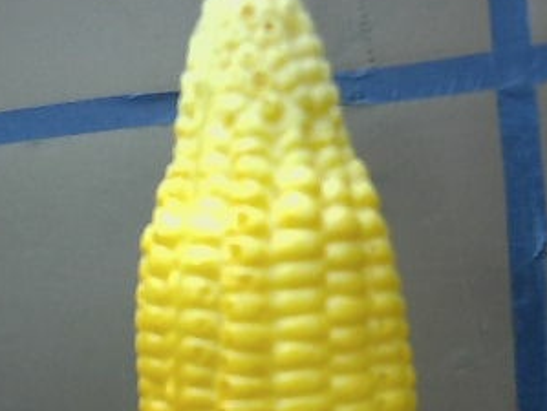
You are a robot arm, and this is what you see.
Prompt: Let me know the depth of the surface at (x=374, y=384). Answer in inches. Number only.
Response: 5.0

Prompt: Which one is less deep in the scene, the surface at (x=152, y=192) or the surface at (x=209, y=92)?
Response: surface at (x=209, y=92)

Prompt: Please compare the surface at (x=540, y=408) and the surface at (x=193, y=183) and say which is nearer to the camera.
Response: surface at (x=193, y=183)

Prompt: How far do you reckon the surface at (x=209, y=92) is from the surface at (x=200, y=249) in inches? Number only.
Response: 1.0

